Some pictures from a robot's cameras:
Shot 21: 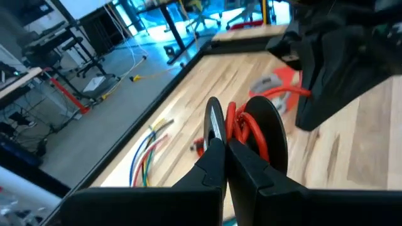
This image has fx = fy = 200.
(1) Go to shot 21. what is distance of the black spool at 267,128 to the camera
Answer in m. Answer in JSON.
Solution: {"value_m": 0.12}
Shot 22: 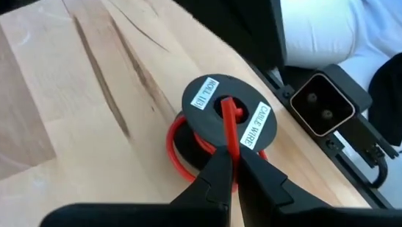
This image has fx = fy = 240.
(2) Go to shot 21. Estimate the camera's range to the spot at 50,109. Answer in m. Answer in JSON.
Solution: {"value_m": 3.22}
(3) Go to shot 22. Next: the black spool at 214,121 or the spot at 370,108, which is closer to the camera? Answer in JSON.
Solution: {"value": "black spool at 214,121"}
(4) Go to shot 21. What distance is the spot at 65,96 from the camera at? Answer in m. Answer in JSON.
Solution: {"value_m": 3.21}
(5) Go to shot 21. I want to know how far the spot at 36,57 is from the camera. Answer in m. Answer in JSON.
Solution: {"value_m": 2.83}
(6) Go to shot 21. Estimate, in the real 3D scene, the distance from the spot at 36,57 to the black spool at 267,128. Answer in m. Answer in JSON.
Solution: {"value_m": 3.70}
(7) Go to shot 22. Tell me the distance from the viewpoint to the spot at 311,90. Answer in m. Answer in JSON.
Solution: {"value_m": 0.19}
